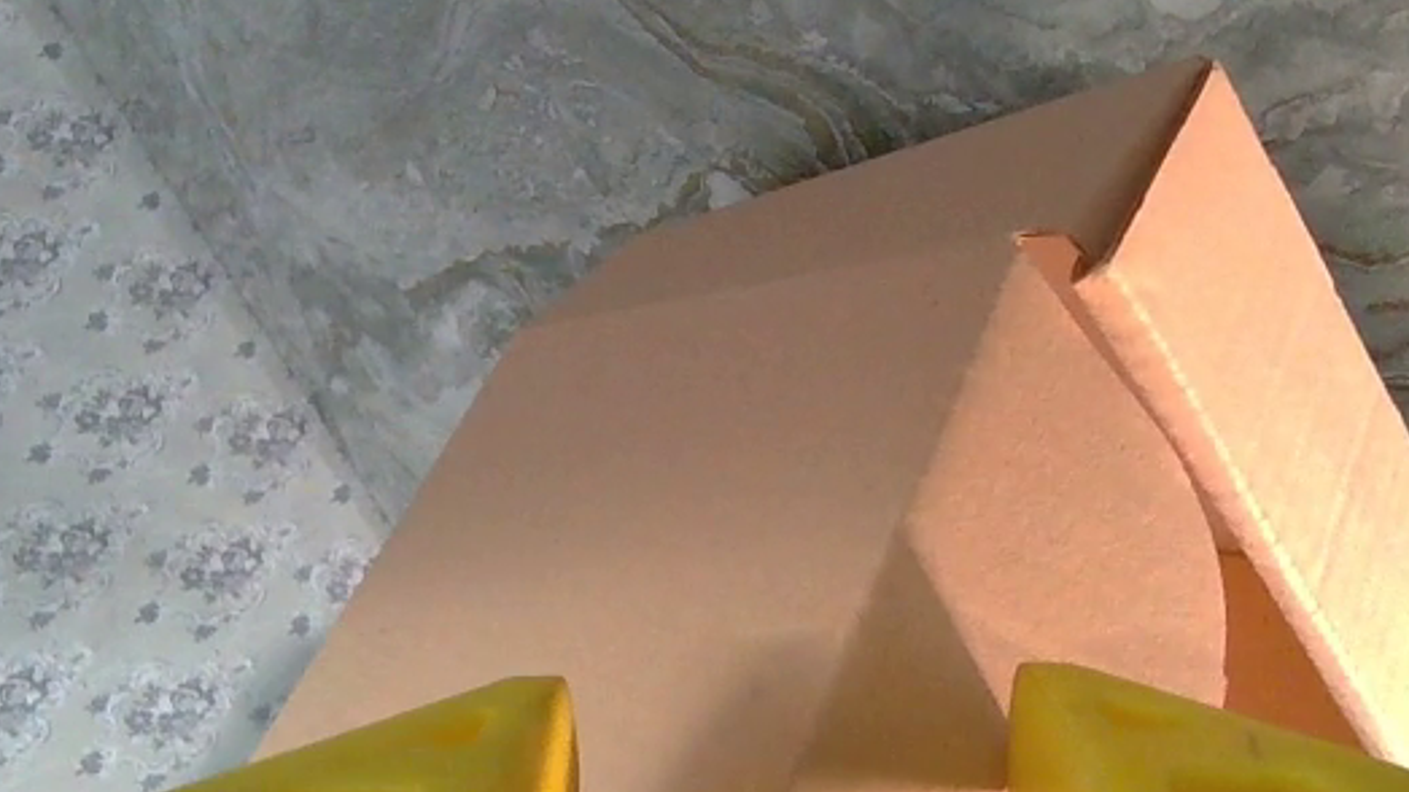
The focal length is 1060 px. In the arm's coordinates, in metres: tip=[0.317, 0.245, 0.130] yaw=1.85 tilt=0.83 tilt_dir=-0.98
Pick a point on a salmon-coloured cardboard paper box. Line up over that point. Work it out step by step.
Salmon-coloured cardboard paper box: pixel (960, 408)
Spot straight below the gripper: (794, 720)
Error right in the image ≈ -0.005 m (measured in the arm's xy plane; from this camera angle, the point appears right of the landing spot)
Error up in the image ≈ 0.016 m
Image right, in the arm's axes = (cos(yaw), sin(yaw)) = (cos(1.85), sin(1.85)) = (-0.276, 0.961)
Image up, in the arm's axes = (-sin(yaw), cos(yaw)) = (-0.961, -0.276)
Move = error right × image right + error up × image up = -0.005 × (-0.276, 0.961) + 0.016 × (-0.961, -0.276) = (-0.014, -0.009) m
Goal = tip + move = (0.317, 0.245) + (-0.014, -0.009) = (0.303, 0.236) m
Distance to move = √((-0.014)² + (-0.009)²) = 0.017 m
Lined up to begin with (within 0.02 m)? 0.017 < 0.02, so yes
